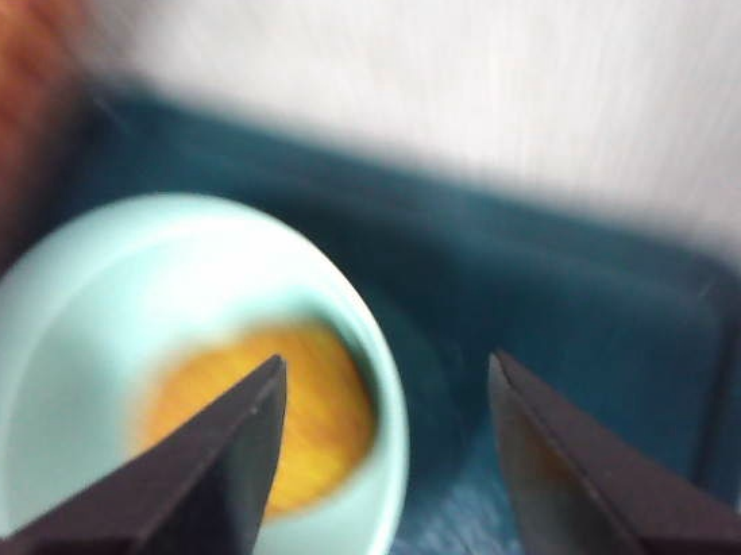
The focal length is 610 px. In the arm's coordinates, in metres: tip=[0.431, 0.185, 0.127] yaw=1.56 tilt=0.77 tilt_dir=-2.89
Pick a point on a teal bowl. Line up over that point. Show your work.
Teal bowl: pixel (91, 353)
Going straight down, the gripper lands at: (449, 411)
Error right in the image ≈ -0.108 m
Error up in the image ≈ 0.016 m
Image right, in the arm's axes = (cos(yaw), sin(yaw)) = (cos(1.56), sin(1.56)) = (0.011, 1.000)
Image up, in the arm's axes = (-sin(yaw), cos(yaw)) = (-1.000, 0.011)
Move = error right × image right + error up × image up = -0.108 × (0.011, 1.000) + 0.016 × (-1.000, 0.011) = (-0.017, -0.108) m
Target = tip + move = (0.431, 0.185) + (-0.017, -0.108) = (0.414, 0.077) m
Distance to move = √((-0.017)² + (-0.108)²) = 0.109 m
Lined up before the move (within 0.02 m)? 0.109 ≥ 0.02, so no
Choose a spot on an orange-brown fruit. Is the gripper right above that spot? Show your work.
Orange-brown fruit: pixel (323, 413)
Going straight down, the gripper lands at: (449, 411)
Error right in the image ≈ -0.036 m
Error up in the image ≈ -0.002 m
Image right, in the arm's axes = (cos(yaw), sin(yaw)) = (cos(1.56), sin(1.56)) = (0.011, 1.000)
Image up, in the arm's axes = (-sin(yaw), cos(yaw)) = (-1.000, 0.011)
Move = error right × image right + error up × image up = -0.036 × (0.011, 1.000) + (-0.002) × (-1.000, 0.011) = (0.002, -0.036) m
Target = tip + move = (0.431, 0.185) + (0.002, -0.036) = (0.433, 0.149) m
Distance to move = √(0.002² + (-0.036)²) = 0.036 m
Lined up (within 0.02 m)? 0.036 ≥ 0.02, so no
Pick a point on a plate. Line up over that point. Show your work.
Plate: pixel (327, 299)
Going straight down, the gripper lands at: (449, 411)
Error right in the image ≈ -0.035 m
Error up in the image ≈ 0.034 m
Image right, in the arm's axes = (cos(yaw), sin(yaw)) = (cos(1.56), sin(1.56)) = (0.011, 1.000)
Image up, in the arm's axes = (-sin(yaw), cos(yaw)) = (-1.000, 0.011)
Move = error right × image right + error up × image up = -0.035 × (0.011, 1.000) + 0.034 × (-1.000, 0.011) = (-0.034, -0.035) m
Target = tip + move = (0.431, 0.185) + (-0.034, -0.035) = (0.397, 0.150) m
Distance to move = √((-0.034)² + (-0.035)²) = 0.049 m
Lined up before the move (within 0.02 m)? 0.049 ≥ 0.02, so no
